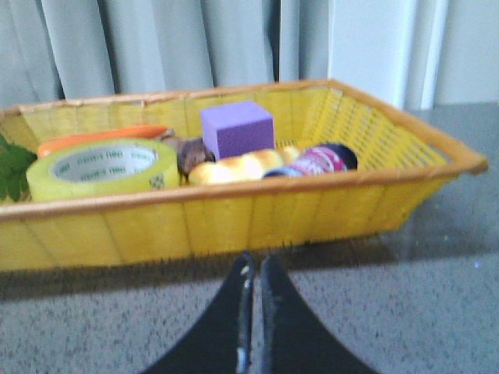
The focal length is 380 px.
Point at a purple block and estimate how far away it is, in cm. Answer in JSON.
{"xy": [238, 128], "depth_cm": 36.1}
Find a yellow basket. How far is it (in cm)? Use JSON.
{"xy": [408, 159], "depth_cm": 29.2}
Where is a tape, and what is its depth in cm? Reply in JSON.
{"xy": [103, 167], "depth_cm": 34.5}
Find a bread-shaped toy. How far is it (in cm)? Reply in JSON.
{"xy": [248, 167], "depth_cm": 32.0}
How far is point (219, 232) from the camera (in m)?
0.247
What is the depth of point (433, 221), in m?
0.312
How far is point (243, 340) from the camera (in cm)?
7.2
